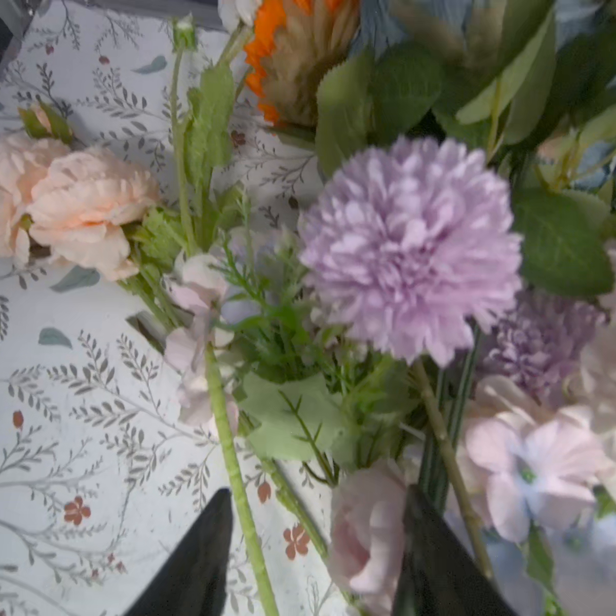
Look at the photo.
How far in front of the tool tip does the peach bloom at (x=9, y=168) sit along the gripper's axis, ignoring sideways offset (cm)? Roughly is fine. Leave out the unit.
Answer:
14
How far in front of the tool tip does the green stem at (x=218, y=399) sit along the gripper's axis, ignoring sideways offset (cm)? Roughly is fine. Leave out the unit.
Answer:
7
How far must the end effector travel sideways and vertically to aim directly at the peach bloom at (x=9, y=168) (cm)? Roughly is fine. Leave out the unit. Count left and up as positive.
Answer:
+16, +7
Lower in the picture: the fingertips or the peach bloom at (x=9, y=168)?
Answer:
the fingertips
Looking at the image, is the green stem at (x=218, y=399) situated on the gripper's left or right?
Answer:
left
